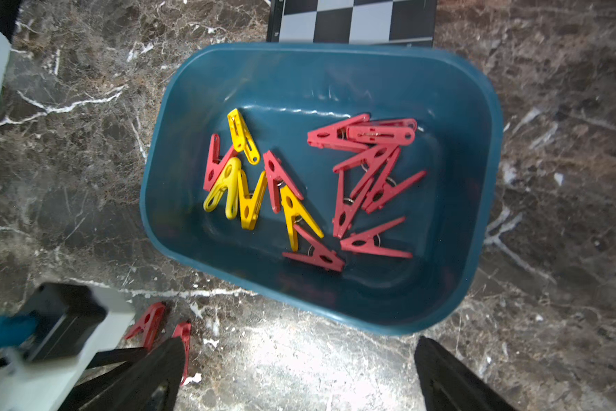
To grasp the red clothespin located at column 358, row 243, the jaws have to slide right.
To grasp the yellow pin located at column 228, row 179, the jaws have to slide left.
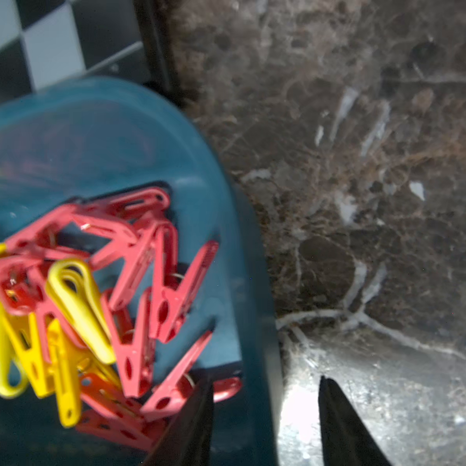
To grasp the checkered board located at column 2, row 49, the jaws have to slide left.
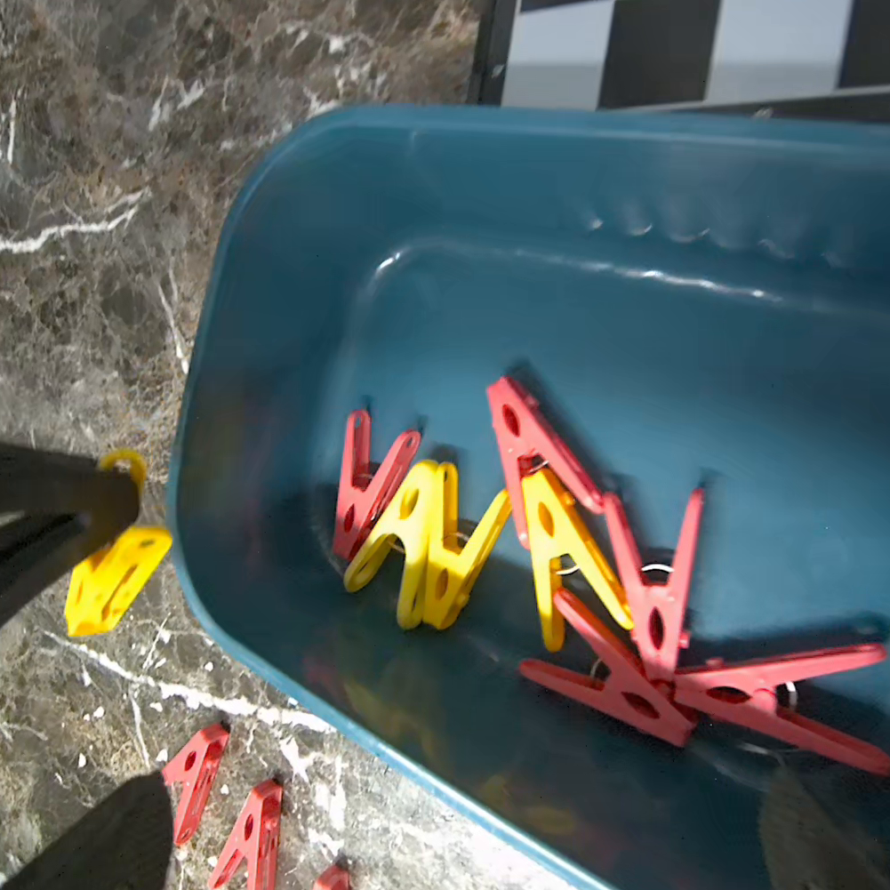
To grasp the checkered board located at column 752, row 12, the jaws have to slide right.
